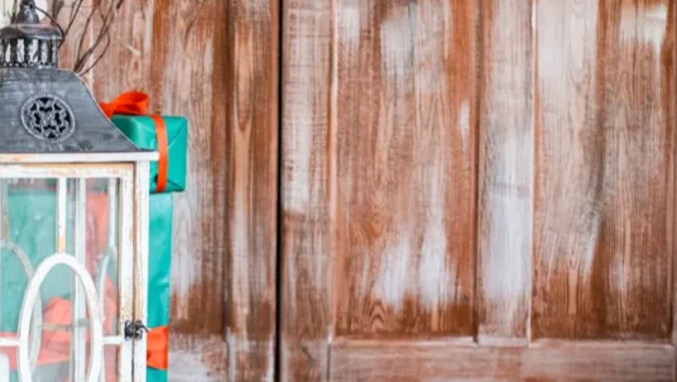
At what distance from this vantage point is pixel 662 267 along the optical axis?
3.86 meters

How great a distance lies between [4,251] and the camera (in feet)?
8.14

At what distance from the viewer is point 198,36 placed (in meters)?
3.82

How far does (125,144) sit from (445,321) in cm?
155

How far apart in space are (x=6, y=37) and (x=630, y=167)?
5.92 feet

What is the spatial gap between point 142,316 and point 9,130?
34cm

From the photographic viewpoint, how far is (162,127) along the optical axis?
337cm

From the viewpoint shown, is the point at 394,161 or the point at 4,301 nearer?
the point at 4,301

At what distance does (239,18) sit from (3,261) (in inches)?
56.5

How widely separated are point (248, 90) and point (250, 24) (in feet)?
0.49

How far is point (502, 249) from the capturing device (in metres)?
3.85

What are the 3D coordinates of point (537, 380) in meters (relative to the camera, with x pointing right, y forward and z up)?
(0.46, 3.86, -0.44)

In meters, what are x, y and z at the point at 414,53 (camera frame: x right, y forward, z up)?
(0.18, 3.83, 0.31)

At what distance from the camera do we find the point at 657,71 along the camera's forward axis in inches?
151

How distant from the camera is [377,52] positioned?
3.83 metres

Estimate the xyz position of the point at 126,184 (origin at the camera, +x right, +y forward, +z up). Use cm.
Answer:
(-32, 250, 1)

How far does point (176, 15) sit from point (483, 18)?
70cm

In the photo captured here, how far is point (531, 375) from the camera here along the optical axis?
3.86 meters

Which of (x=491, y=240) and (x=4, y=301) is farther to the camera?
(x=491, y=240)

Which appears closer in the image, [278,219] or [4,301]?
[4,301]

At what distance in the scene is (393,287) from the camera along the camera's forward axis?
3873mm
